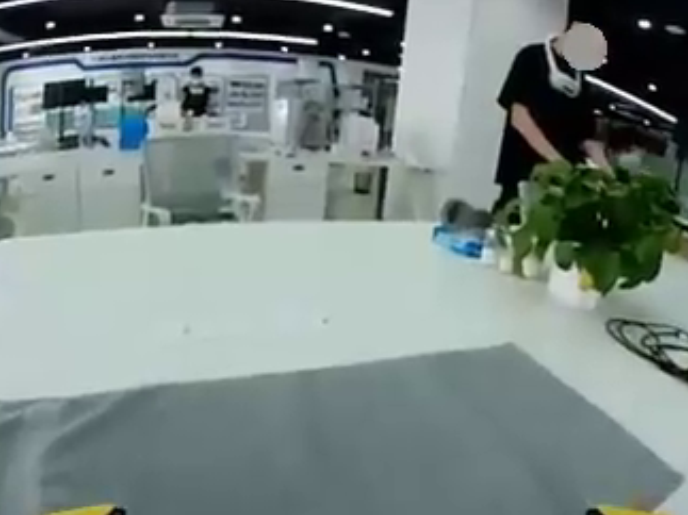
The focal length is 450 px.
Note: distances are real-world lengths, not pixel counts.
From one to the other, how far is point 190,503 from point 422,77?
3950mm

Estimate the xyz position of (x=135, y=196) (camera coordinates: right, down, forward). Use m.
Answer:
(-1.205, -0.374, 2.407)

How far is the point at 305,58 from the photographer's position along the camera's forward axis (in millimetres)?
6426

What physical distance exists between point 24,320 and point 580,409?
0.80 metres

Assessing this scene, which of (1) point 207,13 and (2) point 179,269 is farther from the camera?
(1) point 207,13

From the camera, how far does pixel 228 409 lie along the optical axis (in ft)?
1.44

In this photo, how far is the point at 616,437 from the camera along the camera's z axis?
0.43 m

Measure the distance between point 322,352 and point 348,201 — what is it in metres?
4.09

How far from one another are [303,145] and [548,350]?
322.0 centimetres

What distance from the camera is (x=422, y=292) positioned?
813 mm

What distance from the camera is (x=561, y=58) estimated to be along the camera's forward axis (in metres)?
1.70

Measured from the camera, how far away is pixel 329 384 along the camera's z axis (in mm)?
505

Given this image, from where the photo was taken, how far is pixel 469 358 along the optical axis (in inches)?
23.19

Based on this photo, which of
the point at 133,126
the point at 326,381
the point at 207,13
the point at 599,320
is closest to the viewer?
the point at 326,381

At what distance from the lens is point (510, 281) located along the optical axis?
92.9 centimetres

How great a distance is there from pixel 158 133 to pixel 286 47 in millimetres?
4037

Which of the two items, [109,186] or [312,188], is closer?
[109,186]

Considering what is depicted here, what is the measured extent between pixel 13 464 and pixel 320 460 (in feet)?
0.99

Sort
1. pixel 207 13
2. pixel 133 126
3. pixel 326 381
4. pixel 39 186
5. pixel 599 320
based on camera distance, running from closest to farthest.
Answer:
pixel 326 381 < pixel 599 320 < pixel 39 186 < pixel 133 126 < pixel 207 13

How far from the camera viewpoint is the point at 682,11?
2860 mm

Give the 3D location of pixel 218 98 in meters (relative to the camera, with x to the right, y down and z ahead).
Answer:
(-1.852, -2.352, 6.191)

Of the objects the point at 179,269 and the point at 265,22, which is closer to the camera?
the point at 179,269

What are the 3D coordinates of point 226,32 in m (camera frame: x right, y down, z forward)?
(-1.775, -3.388, 6.023)
